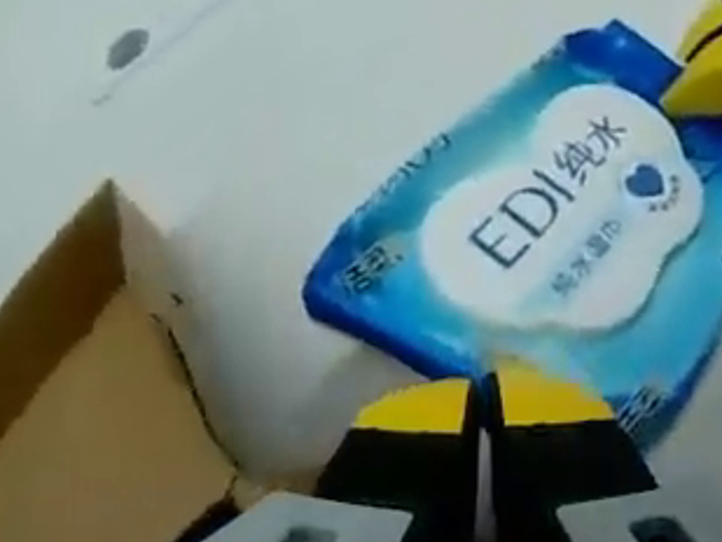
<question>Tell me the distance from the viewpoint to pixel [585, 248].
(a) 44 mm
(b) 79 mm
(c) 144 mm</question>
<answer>c</answer>
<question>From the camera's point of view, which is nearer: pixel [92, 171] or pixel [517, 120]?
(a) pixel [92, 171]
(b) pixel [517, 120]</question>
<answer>b</answer>
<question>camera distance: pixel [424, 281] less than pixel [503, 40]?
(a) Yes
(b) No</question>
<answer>a</answer>
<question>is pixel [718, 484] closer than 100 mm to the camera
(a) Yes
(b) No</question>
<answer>b</answer>
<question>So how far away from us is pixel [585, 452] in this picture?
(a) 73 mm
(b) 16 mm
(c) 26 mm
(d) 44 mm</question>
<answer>a</answer>
